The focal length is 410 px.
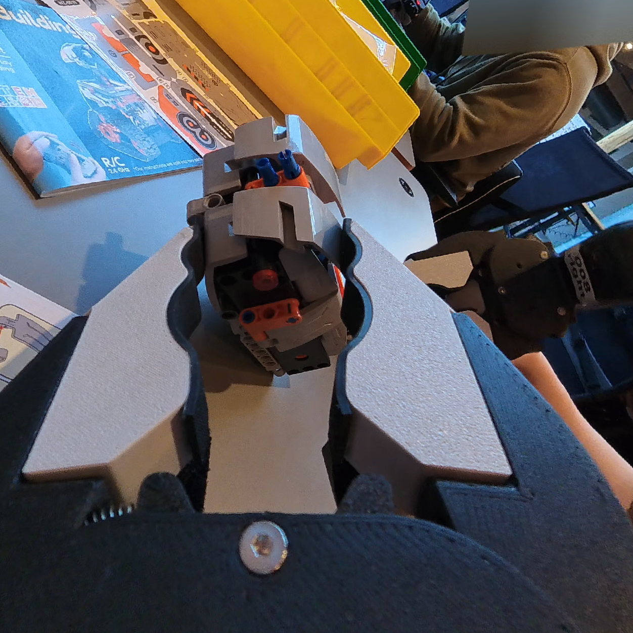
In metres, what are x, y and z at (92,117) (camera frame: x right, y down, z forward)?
(-0.124, -0.111, 0.199)

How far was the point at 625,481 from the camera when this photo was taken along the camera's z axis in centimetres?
40.5

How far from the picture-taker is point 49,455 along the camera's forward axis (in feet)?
0.21

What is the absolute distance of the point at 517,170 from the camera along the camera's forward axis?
117.5 cm

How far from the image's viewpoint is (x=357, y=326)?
0.10 metres

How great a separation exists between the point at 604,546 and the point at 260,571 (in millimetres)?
45

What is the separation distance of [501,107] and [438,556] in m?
1.00

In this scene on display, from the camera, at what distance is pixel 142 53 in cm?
25.9

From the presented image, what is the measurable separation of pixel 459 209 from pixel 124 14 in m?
1.12

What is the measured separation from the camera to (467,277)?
0.30 metres

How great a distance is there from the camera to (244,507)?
0.18m

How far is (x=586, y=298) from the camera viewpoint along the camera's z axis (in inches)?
11.25

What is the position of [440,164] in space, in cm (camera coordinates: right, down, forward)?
(31.0, -40.0, 103.5)

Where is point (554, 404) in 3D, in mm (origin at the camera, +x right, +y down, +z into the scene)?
(201, 69, 388)

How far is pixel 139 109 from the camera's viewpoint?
0.23 m
